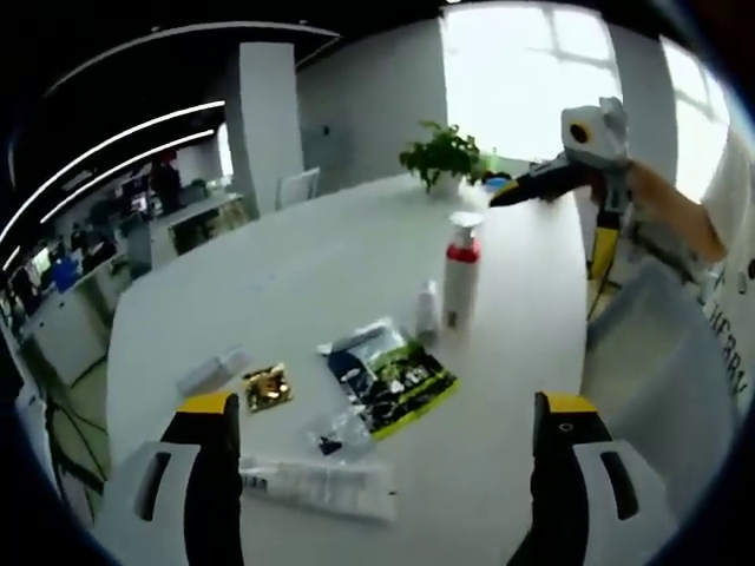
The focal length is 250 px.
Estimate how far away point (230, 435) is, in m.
0.07
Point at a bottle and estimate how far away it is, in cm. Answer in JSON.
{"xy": [463, 254], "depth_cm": 27.5}
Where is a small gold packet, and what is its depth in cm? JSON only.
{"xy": [266, 388], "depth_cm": 27.8}
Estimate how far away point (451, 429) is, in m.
0.22
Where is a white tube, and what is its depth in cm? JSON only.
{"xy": [342, 489], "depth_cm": 16.8}
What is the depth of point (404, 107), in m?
2.26
